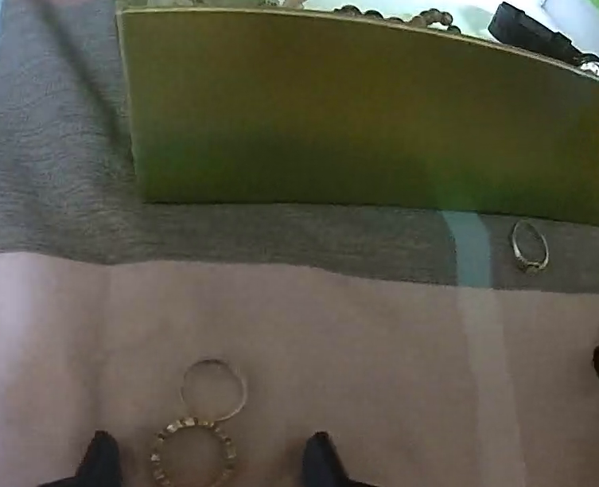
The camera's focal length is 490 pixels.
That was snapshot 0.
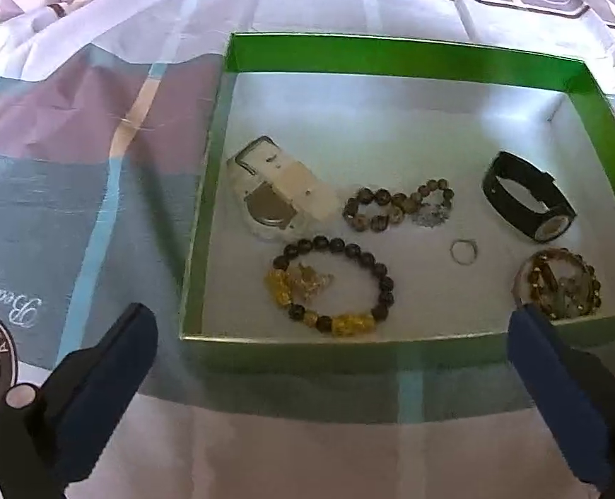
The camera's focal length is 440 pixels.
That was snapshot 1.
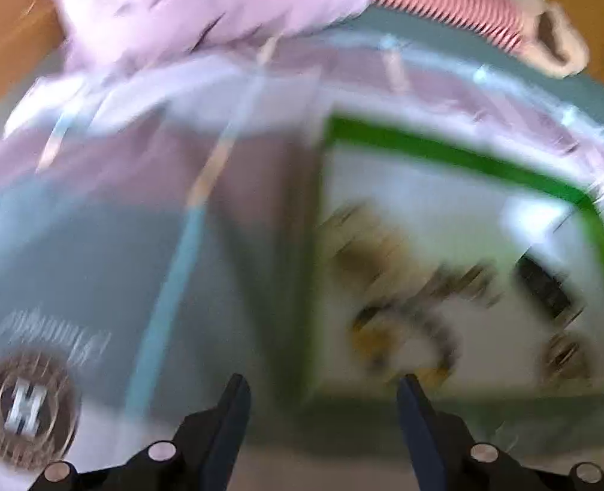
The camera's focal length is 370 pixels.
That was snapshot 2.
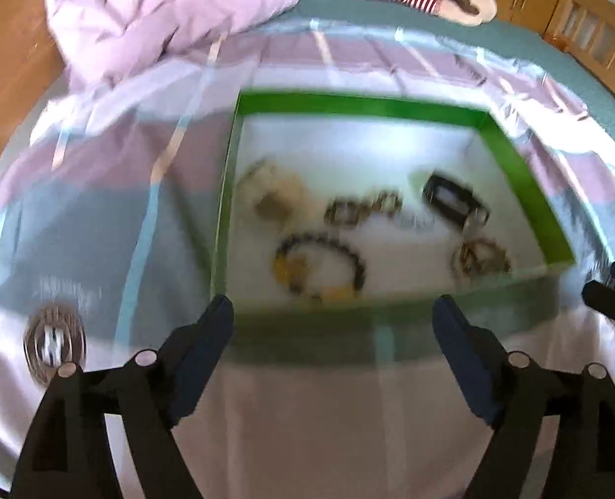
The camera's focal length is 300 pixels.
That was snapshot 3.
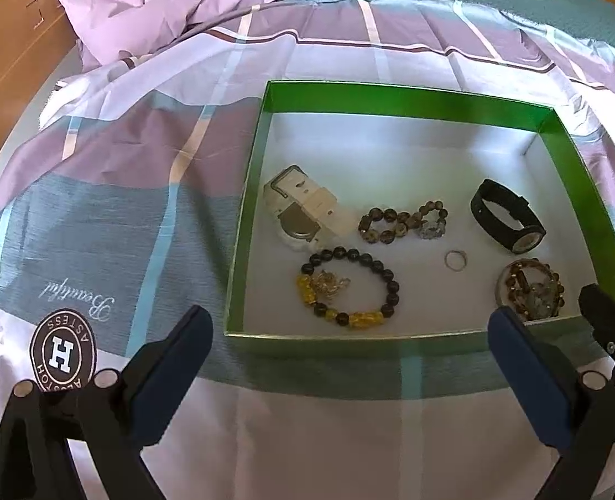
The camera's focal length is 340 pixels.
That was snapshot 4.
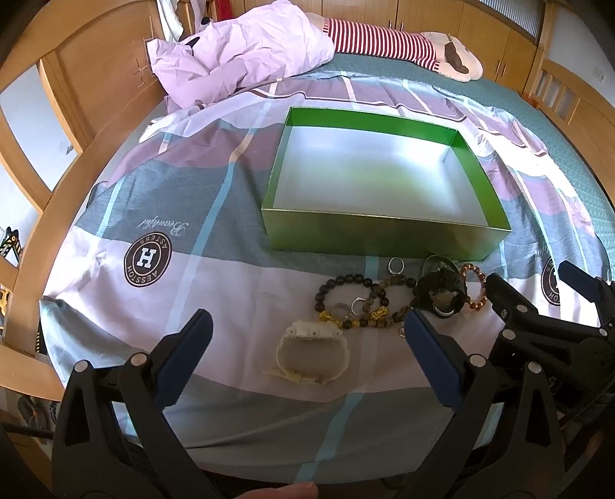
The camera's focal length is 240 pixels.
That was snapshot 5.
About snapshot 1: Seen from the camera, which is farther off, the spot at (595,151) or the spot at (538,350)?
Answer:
The spot at (595,151).
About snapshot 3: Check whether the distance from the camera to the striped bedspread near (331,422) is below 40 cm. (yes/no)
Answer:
Yes.
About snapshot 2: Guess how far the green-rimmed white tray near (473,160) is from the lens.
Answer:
28.3 cm.
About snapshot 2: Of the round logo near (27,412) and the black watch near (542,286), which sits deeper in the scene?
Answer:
The black watch.
